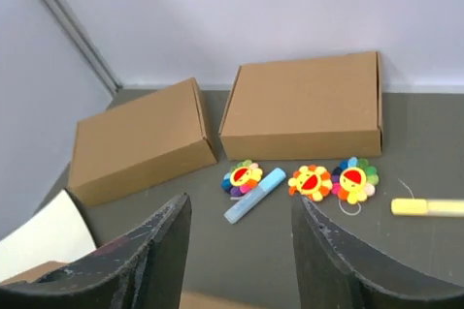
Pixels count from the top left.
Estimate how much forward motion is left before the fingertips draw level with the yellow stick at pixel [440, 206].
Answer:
approx. 18.7 cm
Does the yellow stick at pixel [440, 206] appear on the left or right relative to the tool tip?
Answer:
right
